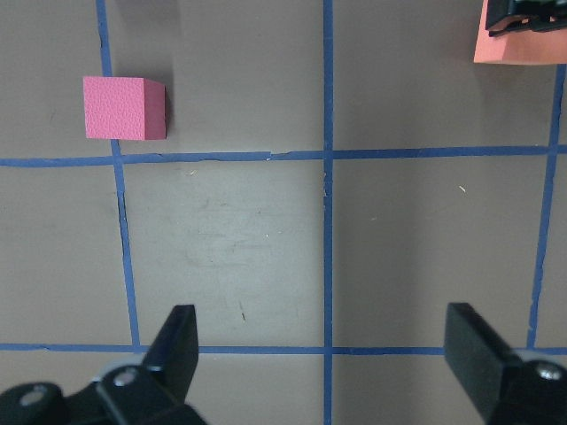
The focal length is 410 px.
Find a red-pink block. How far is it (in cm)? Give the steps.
Position in the image: (124, 109)
Endpoints: (84, 108), (166, 108)
Apparent size = 166 - 84 = 82 px
Real size ≈ 8.2 cm
Distance = focal length · real size / apparent size = 410 · 8.2 / 82 = 41.0 cm
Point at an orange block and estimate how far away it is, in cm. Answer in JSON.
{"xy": [522, 41], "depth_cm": 36.5}
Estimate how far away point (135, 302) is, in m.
0.507
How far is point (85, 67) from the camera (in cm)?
45.2
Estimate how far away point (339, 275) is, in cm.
48.5
